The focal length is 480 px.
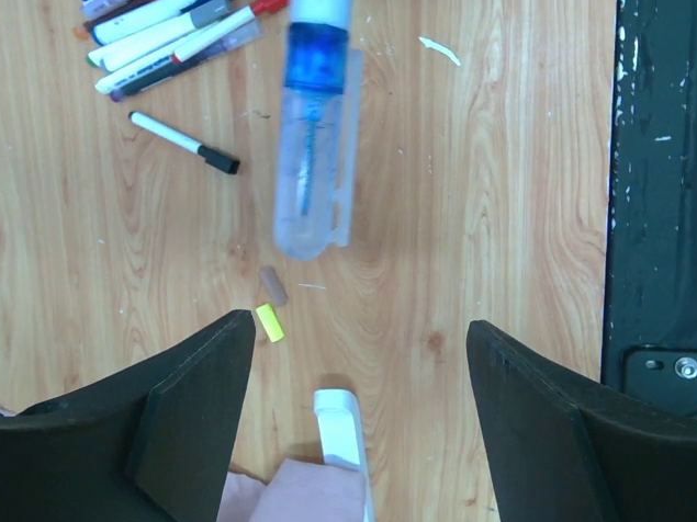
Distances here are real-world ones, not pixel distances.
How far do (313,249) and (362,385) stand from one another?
299 mm

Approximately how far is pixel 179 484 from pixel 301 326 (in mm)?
289

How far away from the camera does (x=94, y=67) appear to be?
0.40 metres

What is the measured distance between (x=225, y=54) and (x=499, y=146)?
21.9 cm

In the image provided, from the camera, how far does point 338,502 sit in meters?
0.34

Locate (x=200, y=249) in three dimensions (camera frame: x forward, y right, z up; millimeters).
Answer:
(397, -123, 9)

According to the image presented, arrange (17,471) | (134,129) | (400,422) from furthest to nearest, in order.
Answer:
(134,129), (400,422), (17,471)

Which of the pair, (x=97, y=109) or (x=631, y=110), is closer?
(x=631, y=110)

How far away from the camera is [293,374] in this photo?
389mm

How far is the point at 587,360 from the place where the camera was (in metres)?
0.33

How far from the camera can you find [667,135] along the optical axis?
0.963ft

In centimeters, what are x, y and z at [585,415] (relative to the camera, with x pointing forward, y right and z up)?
(7.4, 3.8, -2.5)

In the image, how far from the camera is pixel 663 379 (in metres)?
0.31

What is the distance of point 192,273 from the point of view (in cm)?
40.2

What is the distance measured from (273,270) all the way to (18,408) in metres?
0.32

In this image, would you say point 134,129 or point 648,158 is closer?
point 648,158

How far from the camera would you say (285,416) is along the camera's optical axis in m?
0.40

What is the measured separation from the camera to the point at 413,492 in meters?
0.37

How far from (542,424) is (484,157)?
0.881 feet

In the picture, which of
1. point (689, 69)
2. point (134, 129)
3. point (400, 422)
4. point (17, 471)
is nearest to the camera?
point (17, 471)

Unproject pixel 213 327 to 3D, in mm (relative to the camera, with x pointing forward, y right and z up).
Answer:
(129, -36, -18)

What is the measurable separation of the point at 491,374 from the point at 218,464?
7.1 centimetres

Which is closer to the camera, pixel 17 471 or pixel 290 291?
pixel 17 471
